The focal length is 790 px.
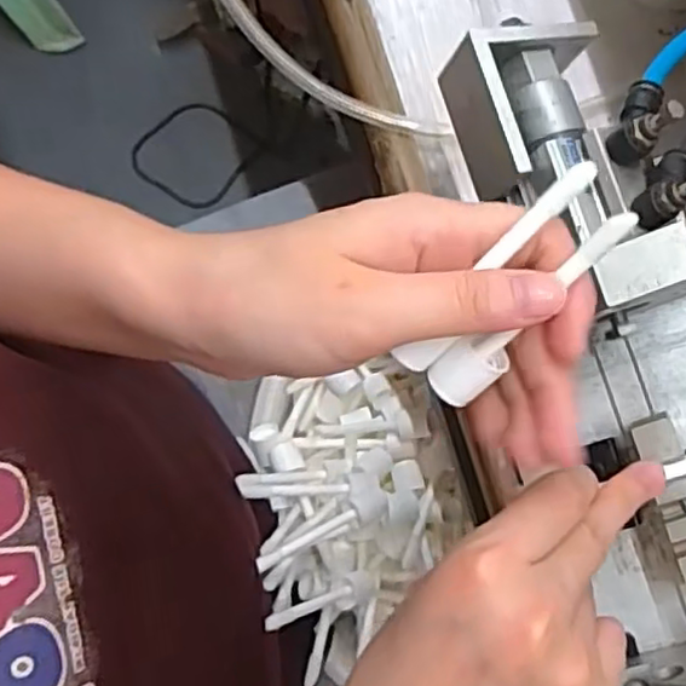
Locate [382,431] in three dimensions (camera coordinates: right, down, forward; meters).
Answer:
(0.030, 0.055, 0.508)

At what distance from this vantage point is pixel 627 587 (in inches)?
12.86

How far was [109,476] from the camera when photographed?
312 mm

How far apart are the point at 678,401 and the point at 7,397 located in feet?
0.812

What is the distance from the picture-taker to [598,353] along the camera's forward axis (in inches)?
13.12

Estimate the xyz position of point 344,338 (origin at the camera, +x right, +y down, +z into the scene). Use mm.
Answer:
(2, -2, 220)

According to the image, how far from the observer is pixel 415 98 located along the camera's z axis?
1.265 ft

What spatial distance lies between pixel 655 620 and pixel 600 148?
19.8cm

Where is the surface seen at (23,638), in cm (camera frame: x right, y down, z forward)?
(-8.3, 7.9, 24.4)

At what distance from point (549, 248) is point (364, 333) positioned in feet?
0.205

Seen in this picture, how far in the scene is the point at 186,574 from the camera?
342 millimetres

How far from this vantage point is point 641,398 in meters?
0.325

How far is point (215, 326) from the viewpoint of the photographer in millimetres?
231

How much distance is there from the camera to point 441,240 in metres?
0.229

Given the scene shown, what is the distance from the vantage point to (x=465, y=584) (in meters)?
0.234
